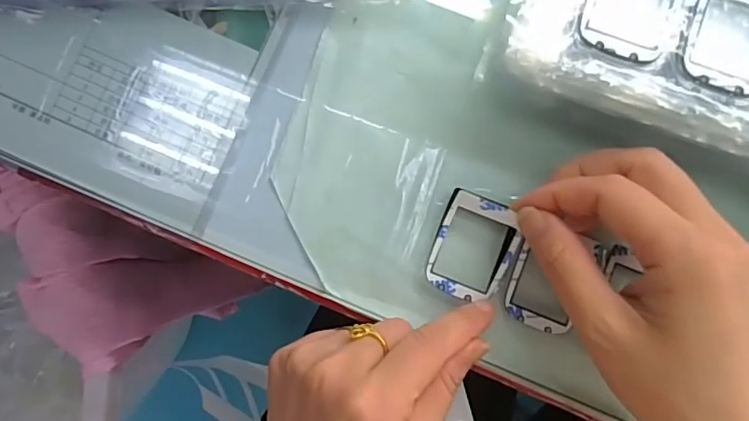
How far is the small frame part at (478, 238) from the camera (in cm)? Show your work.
Endpoints: (493, 200), (453, 297)
True size ≈ 5.1 cm
Size in the image = sqrt((493 - 453)^2 + (297 - 200)^2) = 105 px
Focal length ≈ 520 px
Distance = focal length * true size / size in the image = 520 * 5.1 / 105 = 25.3 cm
